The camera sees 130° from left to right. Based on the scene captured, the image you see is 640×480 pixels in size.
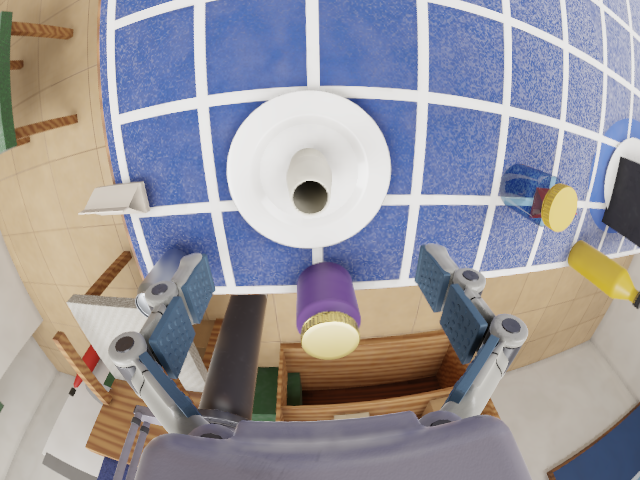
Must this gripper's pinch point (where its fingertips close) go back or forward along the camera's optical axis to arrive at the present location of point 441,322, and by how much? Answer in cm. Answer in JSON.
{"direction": "back", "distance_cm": 2.7}

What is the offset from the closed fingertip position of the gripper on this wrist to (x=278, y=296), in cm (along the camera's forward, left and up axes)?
(127.3, 21.0, -27.6)

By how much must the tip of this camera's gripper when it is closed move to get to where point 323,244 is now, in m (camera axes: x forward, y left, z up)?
(0.271, -0.008, 0.007)

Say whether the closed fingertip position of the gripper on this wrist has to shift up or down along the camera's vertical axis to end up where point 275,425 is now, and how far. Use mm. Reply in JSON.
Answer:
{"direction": "down", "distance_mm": 24}

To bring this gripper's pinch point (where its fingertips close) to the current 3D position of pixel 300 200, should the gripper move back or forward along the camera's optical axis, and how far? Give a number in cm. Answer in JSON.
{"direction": "forward", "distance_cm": 15.9}

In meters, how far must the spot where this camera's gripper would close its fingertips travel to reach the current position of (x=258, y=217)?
0.264

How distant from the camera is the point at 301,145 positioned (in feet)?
1.152

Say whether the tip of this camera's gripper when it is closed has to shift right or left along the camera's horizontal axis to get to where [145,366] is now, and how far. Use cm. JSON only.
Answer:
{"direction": "left", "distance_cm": 5.2}

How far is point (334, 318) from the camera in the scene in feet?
1.086

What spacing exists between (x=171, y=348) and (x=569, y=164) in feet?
2.084

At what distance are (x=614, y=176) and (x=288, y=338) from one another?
163.0 centimetres

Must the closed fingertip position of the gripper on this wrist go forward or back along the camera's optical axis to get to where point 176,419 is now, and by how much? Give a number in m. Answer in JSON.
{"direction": "back", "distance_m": 0.081}

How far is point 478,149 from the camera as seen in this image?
367 mm

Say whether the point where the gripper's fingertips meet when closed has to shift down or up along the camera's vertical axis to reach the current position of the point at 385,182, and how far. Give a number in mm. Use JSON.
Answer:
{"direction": "up", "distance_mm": 92}

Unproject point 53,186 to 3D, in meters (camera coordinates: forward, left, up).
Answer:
(1.034, 1.468, 0.295)

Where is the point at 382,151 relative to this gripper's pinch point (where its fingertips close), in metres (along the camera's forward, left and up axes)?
(0.212, -0.085, 0.130)

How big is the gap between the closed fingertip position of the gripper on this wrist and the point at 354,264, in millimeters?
316

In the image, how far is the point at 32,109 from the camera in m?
0.816

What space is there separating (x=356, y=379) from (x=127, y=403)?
4.575ft

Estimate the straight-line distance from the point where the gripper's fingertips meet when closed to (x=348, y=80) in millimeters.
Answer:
286
